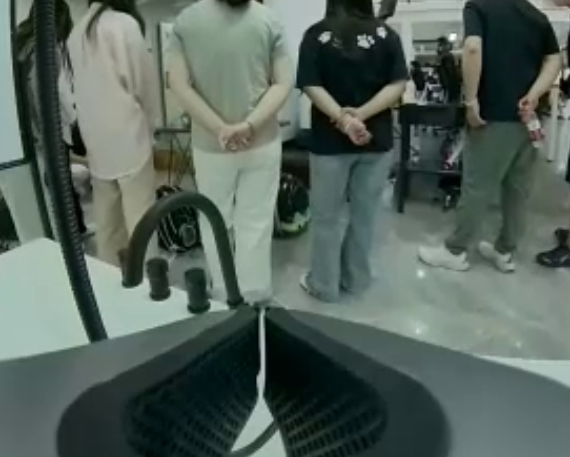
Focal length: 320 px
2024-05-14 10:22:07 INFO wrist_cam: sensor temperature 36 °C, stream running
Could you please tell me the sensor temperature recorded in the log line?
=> The log line records a sensor temperature of 36 °C.
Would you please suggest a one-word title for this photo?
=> Bystanders
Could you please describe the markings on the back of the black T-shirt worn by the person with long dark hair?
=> The back of the black T-shirt has white paw-print markings across it.
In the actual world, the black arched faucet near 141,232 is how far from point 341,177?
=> 1.00 metres
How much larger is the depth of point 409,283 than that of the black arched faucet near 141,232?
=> 1.29 metres
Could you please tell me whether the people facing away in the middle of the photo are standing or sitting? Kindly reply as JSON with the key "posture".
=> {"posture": "standing"}
